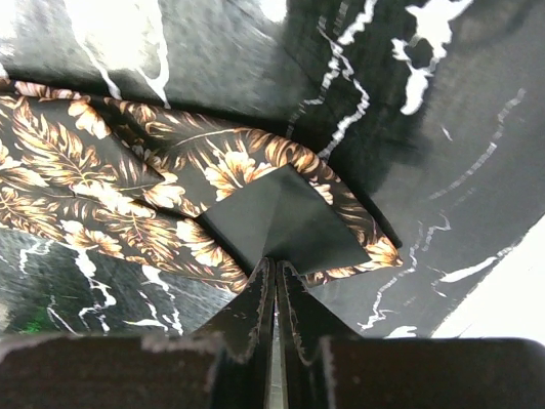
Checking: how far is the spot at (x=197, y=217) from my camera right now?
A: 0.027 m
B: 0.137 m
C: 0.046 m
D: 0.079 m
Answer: B
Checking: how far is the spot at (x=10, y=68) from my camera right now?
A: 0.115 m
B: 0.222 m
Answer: A
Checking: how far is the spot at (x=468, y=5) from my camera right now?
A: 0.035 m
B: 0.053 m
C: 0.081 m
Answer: C
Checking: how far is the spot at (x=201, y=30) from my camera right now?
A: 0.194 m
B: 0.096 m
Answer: B
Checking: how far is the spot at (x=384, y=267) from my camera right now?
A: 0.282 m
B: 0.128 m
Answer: B
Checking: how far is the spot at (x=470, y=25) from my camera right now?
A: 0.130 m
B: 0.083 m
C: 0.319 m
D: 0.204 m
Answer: B
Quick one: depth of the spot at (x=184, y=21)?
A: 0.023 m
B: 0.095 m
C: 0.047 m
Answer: B
